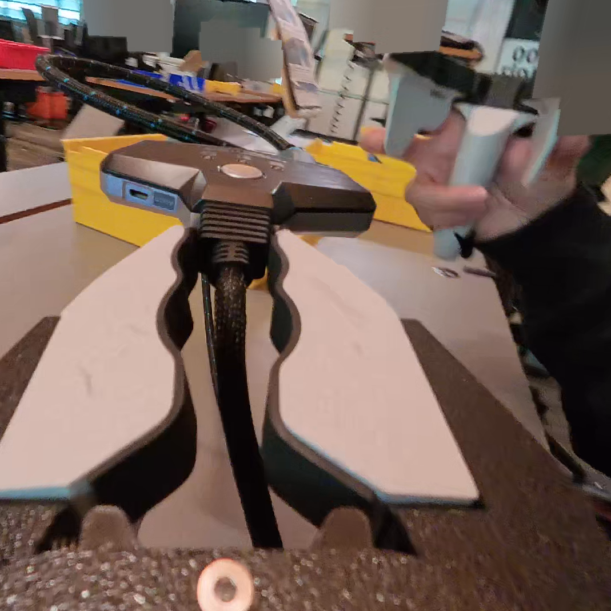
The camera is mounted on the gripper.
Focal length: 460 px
Distance of the surface at (498, 512) from the lens (cm)? A rough figure will do.
Answer:
7
quick q: the surface at (331, 411) farther from cam than the surface at (85, 88)? Write 1 for yes and 0 for no.
Answer:
0
Is the surface at (100, 221) more than 100 cm from where the picture was taken? Write 1 for yes and 0 for no.
Answer:
0
